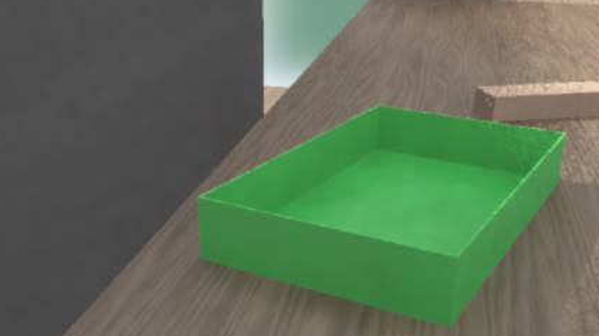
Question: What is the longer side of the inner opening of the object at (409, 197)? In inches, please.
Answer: 12.1

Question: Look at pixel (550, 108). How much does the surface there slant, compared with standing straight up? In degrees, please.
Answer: 0

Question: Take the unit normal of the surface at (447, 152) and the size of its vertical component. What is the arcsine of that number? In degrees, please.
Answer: 1

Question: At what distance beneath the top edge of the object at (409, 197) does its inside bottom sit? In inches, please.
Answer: 1.8

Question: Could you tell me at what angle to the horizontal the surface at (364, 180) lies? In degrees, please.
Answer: 0

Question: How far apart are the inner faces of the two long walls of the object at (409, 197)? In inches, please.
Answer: 7.4

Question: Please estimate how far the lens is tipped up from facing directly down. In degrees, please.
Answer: 71

